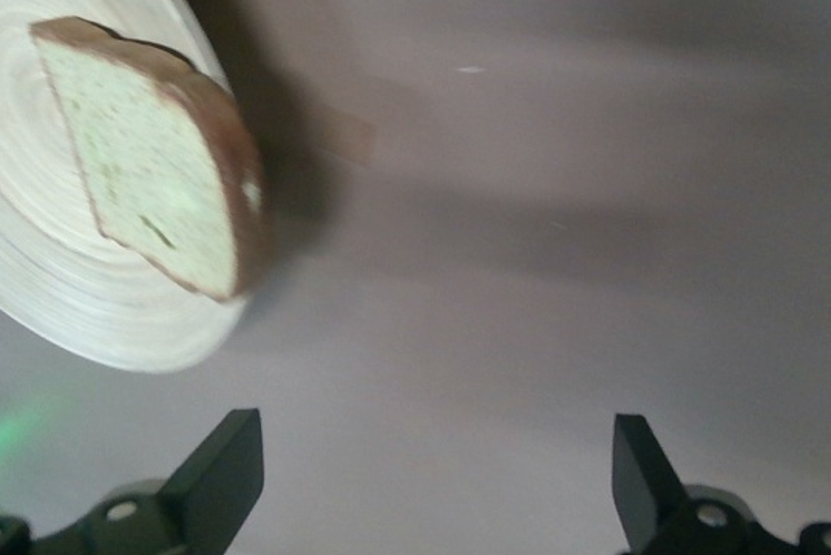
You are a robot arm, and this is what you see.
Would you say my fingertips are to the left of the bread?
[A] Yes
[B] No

B

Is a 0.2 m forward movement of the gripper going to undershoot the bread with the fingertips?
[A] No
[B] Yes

A

